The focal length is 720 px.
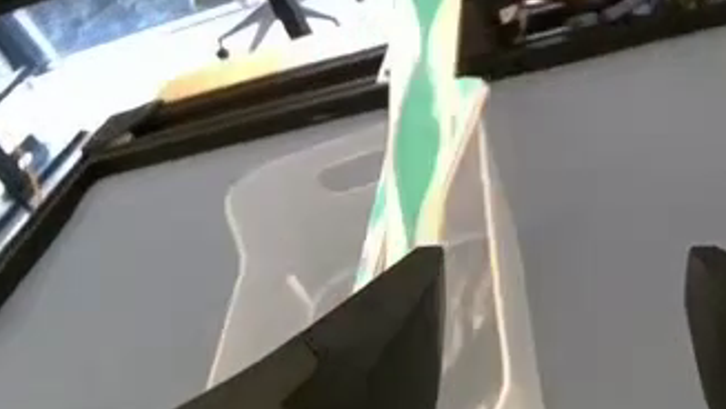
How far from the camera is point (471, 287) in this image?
37.0 cm

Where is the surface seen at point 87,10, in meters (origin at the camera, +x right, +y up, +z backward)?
(-1.348, 0.977, -3.820)

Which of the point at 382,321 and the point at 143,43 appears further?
the point at 143,43

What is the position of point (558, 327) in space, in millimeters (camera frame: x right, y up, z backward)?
(90, -57, -327)

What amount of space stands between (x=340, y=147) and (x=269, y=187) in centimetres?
4.2

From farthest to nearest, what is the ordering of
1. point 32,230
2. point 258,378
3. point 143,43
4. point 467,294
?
point 143,43 > point 32,230 > point 467,294 > point 258,378

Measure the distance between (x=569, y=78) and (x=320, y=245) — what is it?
0.20m

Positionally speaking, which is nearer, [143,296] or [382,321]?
[382,321]

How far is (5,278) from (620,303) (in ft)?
1.50

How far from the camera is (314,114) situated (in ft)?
1.90

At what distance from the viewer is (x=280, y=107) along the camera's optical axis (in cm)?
59.8

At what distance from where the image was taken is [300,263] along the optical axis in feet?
1.34

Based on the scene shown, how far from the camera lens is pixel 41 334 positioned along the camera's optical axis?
1.701 feet

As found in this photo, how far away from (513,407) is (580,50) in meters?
0.33

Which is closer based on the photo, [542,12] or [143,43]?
[542,12]

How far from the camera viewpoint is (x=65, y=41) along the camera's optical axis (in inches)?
156.01

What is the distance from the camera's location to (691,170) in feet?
1.18

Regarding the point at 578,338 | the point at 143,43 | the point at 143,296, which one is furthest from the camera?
the point at 143,43

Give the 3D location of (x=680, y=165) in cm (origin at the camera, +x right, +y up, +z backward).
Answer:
(17.1, 2.0, -36.5)

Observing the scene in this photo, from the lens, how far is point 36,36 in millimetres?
3935

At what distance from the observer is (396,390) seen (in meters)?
0.08

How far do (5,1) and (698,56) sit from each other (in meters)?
2.07

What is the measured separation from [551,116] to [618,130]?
51 millimetres
